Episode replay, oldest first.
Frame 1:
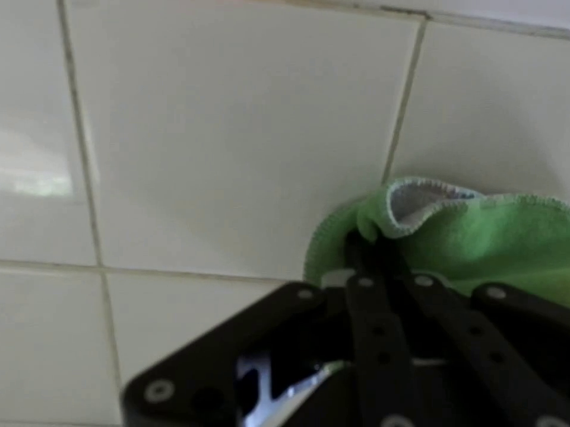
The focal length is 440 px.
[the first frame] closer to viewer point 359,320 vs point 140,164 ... Point 359,320
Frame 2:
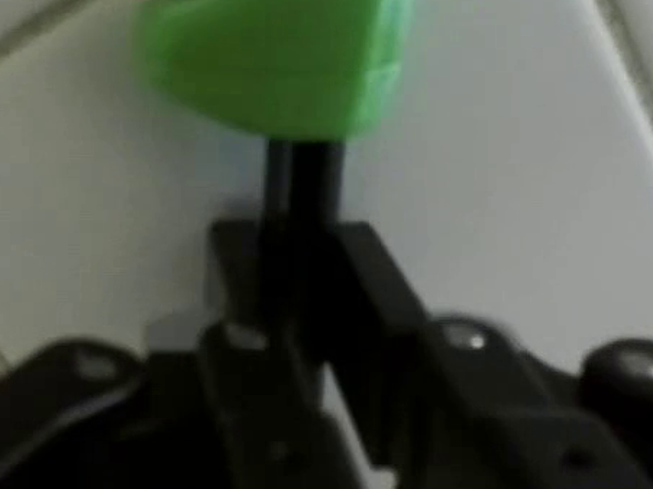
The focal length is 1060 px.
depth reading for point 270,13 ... 13.9 centimeters
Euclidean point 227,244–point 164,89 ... 2.7 centimeters
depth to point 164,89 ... 14.7 centimeters
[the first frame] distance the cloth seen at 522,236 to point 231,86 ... 12.1 centimeters
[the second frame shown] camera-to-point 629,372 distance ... 12.9 centimeters
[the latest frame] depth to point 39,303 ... 16.7 centimeters
